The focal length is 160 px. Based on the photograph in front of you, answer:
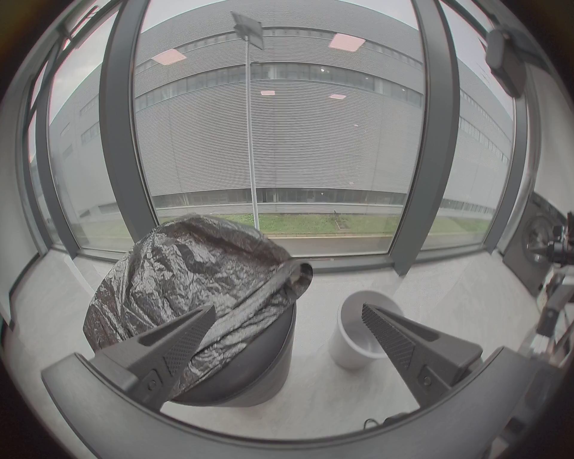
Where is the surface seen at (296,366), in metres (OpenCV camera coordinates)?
(0.032, 0.491, 0.443)

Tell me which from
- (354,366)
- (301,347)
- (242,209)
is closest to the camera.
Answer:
(354,366)

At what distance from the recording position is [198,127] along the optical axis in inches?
21.15

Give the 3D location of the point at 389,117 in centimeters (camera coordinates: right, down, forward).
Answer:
(45.9, -50.8, 51.2)

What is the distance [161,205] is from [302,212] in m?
0.736

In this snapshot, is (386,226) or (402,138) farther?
(386,226)

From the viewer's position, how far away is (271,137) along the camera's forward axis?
22.11 inches

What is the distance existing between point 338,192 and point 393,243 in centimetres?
50.9

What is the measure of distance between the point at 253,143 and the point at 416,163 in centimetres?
80.0

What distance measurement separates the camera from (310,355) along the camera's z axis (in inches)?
18.68

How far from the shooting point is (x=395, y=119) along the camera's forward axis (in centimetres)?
51.4

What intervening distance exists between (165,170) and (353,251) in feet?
3.639

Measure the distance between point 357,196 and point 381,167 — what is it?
0.188m

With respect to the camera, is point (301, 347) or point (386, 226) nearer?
point (301, 347)

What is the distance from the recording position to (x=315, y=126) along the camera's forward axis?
545mm

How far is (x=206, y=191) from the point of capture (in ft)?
2.157

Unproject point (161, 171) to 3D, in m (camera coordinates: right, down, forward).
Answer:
(-0.620, -0.292, 0.600)

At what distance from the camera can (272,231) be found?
2.541ft

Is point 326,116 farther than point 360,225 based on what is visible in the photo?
No

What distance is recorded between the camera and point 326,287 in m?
0.742

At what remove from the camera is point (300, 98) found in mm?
491

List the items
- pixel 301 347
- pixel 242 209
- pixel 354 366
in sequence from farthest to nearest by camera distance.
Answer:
pixel 242 209
pixel 301 347
pixel 354 366
